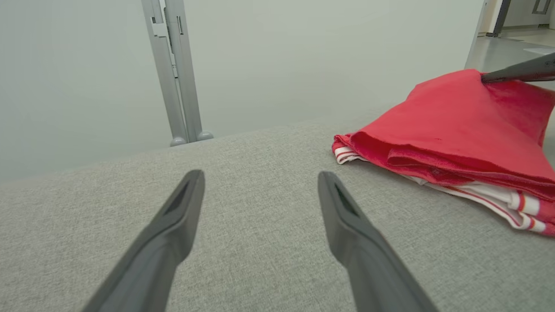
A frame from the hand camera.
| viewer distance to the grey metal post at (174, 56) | 57.8 cm |
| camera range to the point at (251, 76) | 67.6 cm |
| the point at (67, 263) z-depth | 17.3 cm |
